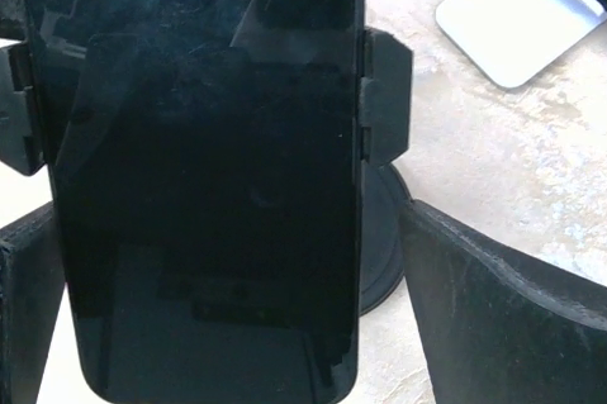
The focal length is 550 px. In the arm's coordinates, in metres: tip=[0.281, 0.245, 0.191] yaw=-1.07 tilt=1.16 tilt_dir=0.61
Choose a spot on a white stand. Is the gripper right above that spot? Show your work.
White stand: at (520, 13)
Going straight down, the gripper lands at: (234, 210)
Offset right in the image ~ 0.126 m
Offset up in the image ~ 0.134 m
Image right, in the arm's axes = (cos(yaw), sin(yaw)) = (cos(-1.07), sin(-1.07)) = (0.480, -0.877)
Image up, in the arm's axes = (-sin(yaw), cos(yaw)) = (0.877, 0.480)
Move = offset right * image right + offset up * image up = 0.126 * (0.480, -0.877) + 0.134 * (0.877, 0.480) = (0.178, -0.046) m
Goal = tip + move = (0.281, 0.245) + (0.178, -0.046) = (0.459, 0.199) m
Distance to move = sqrt(0.178**2 + (-0.046)**2) = 0.184 m
Lined up (within 0.02 m)? 0.184 >= 0.02, so no
